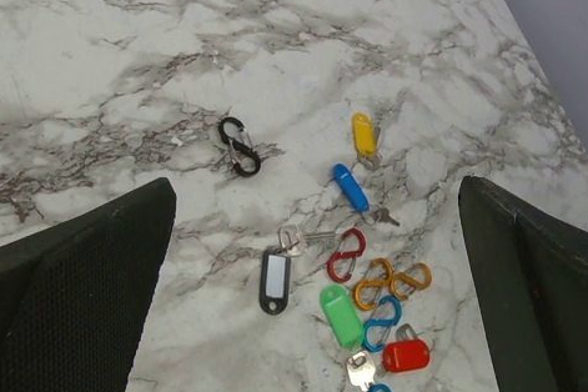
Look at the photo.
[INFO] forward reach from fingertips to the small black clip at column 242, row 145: 155 millimetres
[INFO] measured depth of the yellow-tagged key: 479 millimetres
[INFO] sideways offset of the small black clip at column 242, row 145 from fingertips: 68 millimetres left
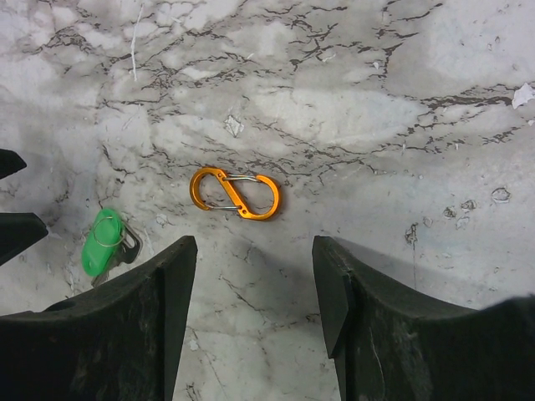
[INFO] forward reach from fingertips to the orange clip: 36 millimetres
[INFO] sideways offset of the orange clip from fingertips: 16 millimetres left
